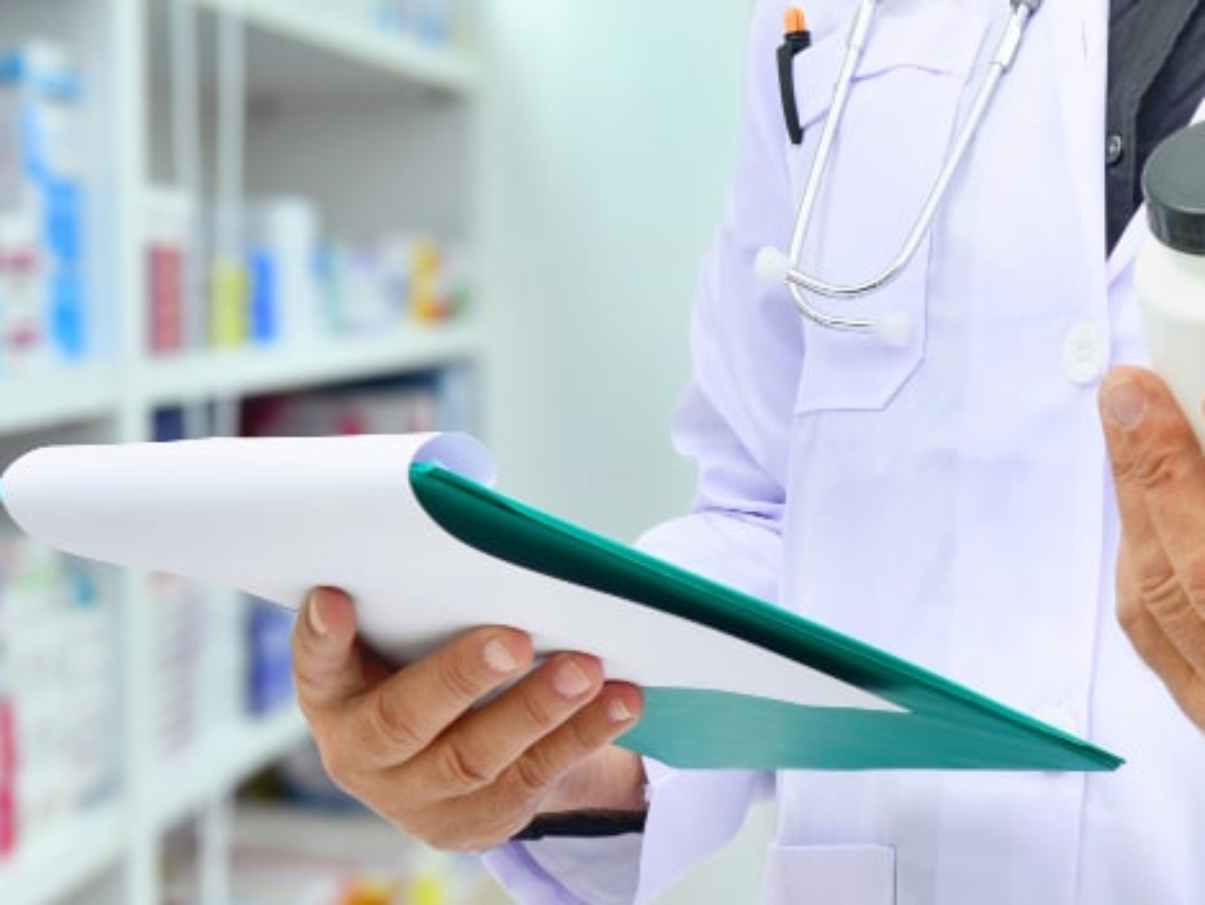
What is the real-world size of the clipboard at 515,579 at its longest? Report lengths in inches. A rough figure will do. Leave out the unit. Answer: 11
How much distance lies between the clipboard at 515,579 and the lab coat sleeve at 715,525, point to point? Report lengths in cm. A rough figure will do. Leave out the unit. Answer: 30
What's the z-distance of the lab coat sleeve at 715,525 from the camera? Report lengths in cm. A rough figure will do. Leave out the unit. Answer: 92
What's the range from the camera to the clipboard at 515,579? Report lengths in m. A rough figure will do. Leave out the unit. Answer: 0.64
